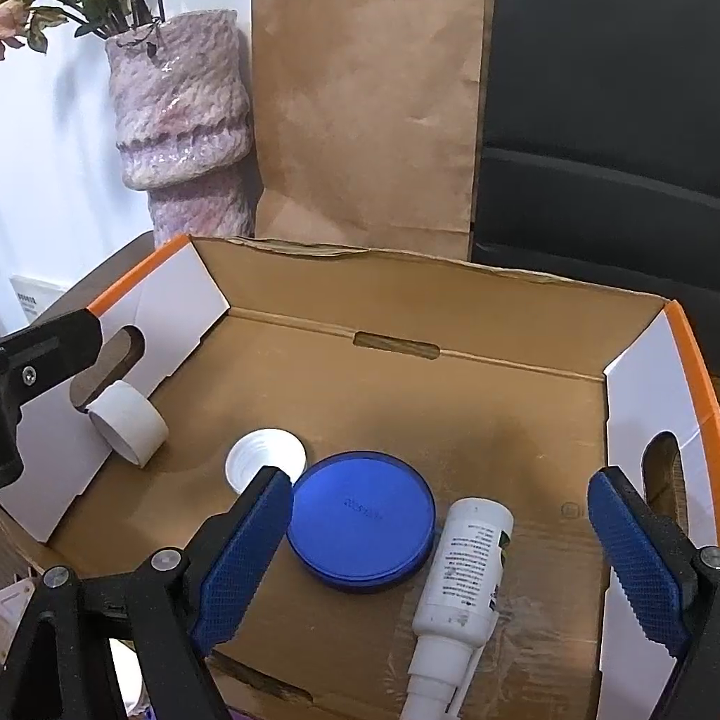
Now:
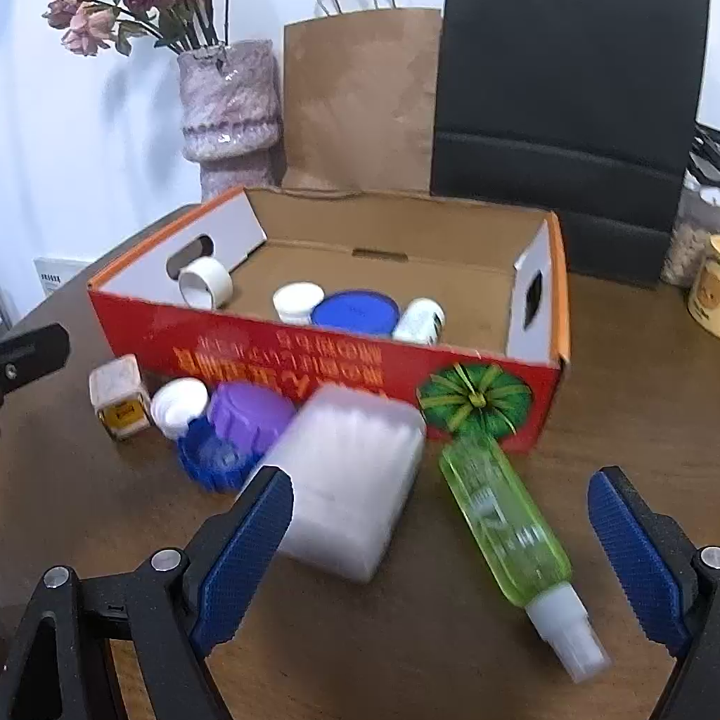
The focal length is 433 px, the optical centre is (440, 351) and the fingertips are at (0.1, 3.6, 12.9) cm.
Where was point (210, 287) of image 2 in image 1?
[126, 439]
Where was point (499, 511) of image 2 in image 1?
out of view
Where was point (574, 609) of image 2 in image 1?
out of view
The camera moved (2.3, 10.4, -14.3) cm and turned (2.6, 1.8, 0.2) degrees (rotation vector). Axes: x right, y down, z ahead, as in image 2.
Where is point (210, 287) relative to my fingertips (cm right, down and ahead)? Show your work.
Same point in image 1: (126, 439)
Lens distortion: too large to triangulate
Depth ≈ 30.5 cm
Right of the camera ≈ -18.2 cm
Down from the camera ≈ -5.0 cm
Offset = (right, down, depth) - fingertips = (-18.2, -5.0, 30.5) - (0.1, 3.6, 12.9) = (-18.3, -8.6, 17.6) cm
Would closing now pinch that exact spot? no
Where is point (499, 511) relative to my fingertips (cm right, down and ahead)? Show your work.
Same point in image 1: out of view, so can't triangulate
Depth ≈ 17.7 cm
Right of the camera ≈ 2.5 cm
Down from the camera ≈ 6.9 cm
Offset = (right, down, depth) - fingertips = (2.5, 6.9, 17.7) - (0.1, 3.6, 12.9) = (2.4, 3.3, 4.8) cm
Would closing now pinch that exact spot? no
